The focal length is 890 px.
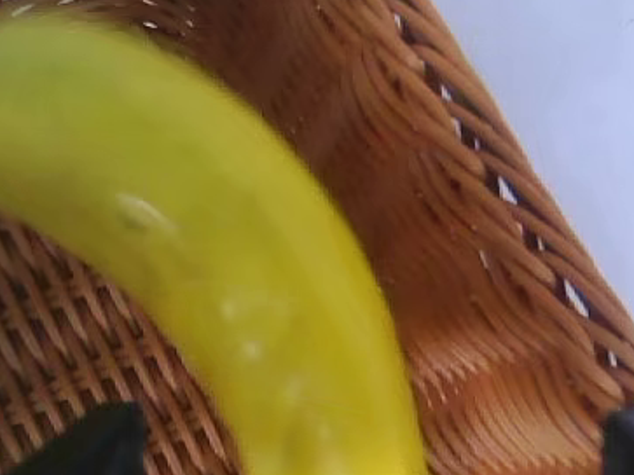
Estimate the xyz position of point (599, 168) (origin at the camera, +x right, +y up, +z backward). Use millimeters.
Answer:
(87, 21, -271)

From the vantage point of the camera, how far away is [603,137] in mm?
273

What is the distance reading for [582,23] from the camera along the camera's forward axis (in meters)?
0.28

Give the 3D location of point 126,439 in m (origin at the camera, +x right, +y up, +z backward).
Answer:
(-0.022, -0.023, -0.106)

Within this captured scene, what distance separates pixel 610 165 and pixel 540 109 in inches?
1.10

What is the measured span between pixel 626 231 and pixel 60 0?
6.83 inches

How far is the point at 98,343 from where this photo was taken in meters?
0.21

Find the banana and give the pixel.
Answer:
[278, 344]

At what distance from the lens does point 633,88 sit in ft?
0.92

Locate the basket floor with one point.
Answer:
(507,364)

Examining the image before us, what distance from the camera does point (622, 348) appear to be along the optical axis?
182 mm

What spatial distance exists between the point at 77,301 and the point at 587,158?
0.15 meters

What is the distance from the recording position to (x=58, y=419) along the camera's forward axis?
0.692 feet

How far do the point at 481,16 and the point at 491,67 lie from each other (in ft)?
0.05

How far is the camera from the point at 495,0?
0.900 ft

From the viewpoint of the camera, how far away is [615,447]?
0.10 metres
